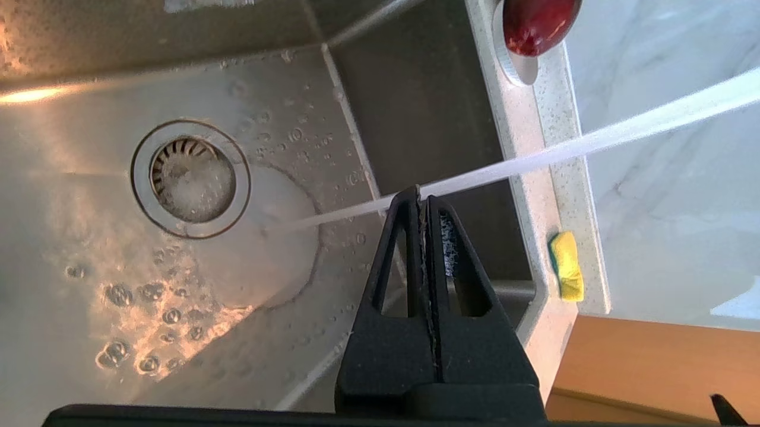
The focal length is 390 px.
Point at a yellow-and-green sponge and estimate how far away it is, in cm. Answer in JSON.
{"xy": [566, 264], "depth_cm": 50.9}
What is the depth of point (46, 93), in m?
0.29
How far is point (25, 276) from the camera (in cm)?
26.3
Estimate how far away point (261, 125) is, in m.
0.44
